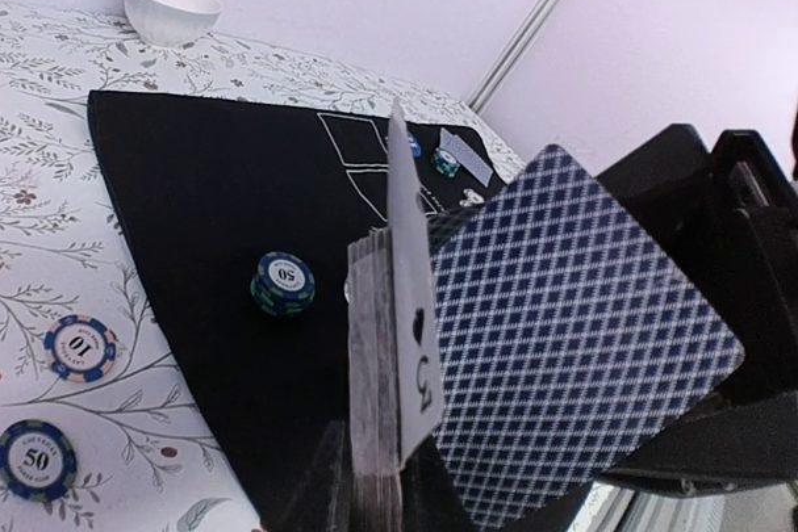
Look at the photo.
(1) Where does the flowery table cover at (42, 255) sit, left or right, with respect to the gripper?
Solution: left
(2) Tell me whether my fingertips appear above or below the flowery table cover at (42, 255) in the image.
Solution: below
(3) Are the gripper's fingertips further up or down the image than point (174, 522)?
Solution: up
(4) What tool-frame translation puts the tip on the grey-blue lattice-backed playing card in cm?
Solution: right by 4.1 centimetres / up by 2.8 centimetres / back by 0.0 centimetres
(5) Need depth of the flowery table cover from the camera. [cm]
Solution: approximately 21.6 centimetres
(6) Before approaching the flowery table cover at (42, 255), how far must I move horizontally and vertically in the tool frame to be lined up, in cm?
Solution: left by 19.7 centimetres / down by 2.9 centimetres
